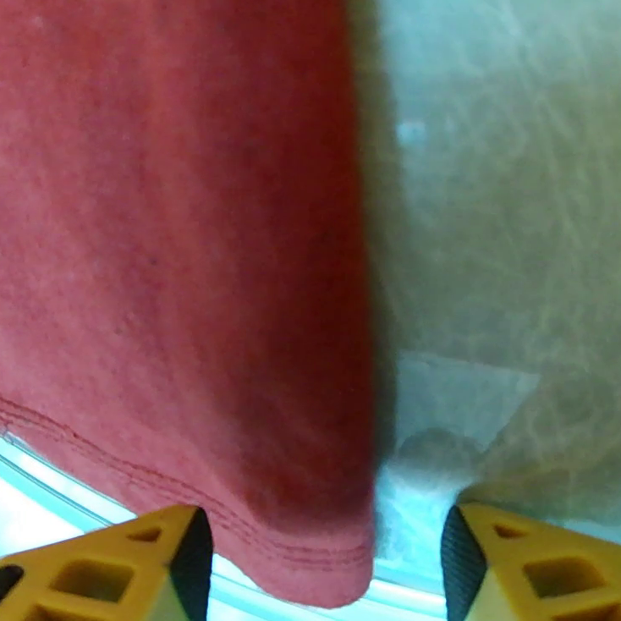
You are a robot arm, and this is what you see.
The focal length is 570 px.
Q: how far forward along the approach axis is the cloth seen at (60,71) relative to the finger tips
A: Estimated 1.6cm.
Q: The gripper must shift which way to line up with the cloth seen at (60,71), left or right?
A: Left.
